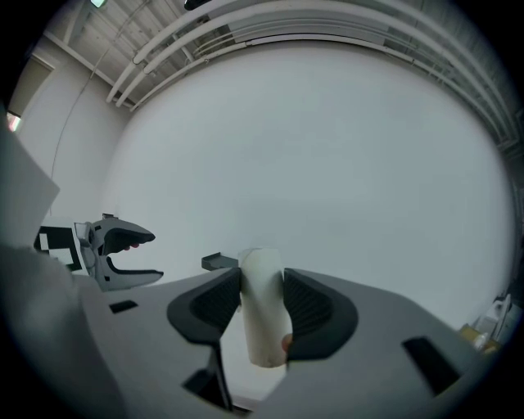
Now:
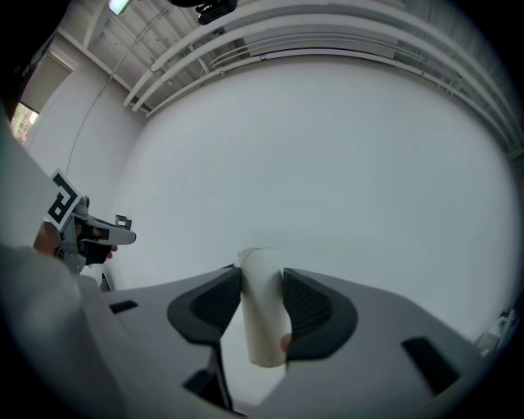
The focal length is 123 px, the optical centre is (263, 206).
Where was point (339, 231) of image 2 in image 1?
[331, 209]
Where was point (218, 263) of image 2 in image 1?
[206, 250]
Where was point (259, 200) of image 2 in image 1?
[243, 181]
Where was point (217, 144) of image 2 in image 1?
[200, 129]
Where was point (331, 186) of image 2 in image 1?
[320, 162]
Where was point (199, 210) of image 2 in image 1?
[182, 198]
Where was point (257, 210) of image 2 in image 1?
[242, 192]
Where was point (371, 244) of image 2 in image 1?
[366, 223]
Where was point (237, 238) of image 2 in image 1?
[221, 224]
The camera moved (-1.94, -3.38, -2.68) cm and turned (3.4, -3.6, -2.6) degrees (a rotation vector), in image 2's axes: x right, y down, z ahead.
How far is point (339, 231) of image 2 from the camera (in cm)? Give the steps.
Same point in image 1: (331, 209)
Lens distortion: too large to triangulate
Estimated depth ≈ 29.8 cm
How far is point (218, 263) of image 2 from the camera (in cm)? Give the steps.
Same point in image 1: (206, 250)
Lens distortion: small
With the camera's turn undone = (206, 250) rotated by (-3.4, 3.6, 2.6) degrees = (212, 255)
Disparity in y = 255 - 263 = -8 px, too small to triangulate
Estimated depth ≈ 38.1 cm
